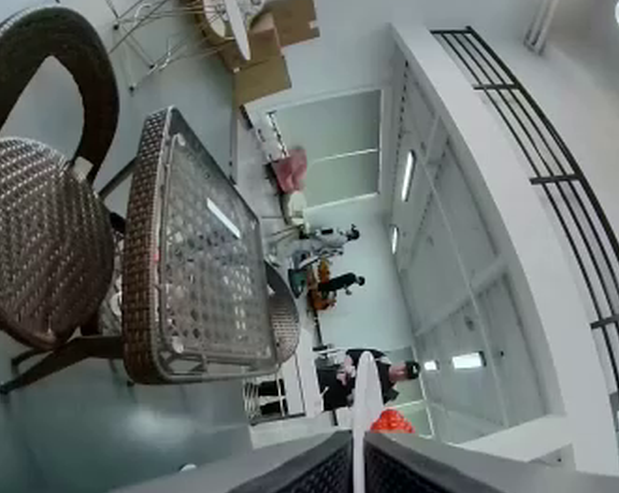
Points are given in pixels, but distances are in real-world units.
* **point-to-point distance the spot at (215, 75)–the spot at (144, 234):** 10.3 feet.
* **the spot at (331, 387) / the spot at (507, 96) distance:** 12.1 feet.
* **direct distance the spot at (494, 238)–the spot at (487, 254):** 0.9 feet.
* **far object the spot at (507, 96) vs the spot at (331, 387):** The spot at (507, 96).
